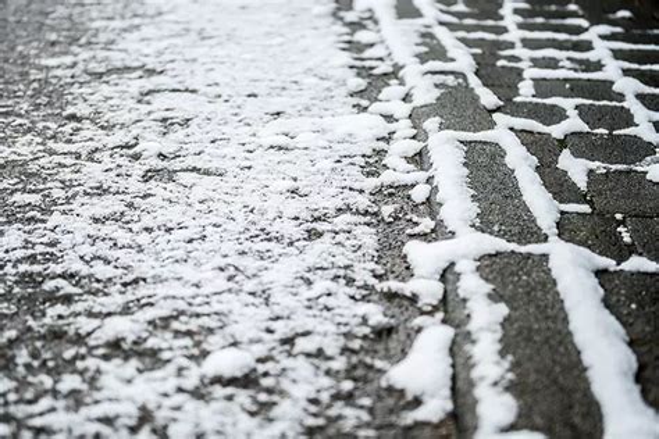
How far is the paving stone at pixel 499,196 from where the picture was taken?
[A] 0.524m
[B] 0.857m
[C] 1.402m
[D] 2.293m

B

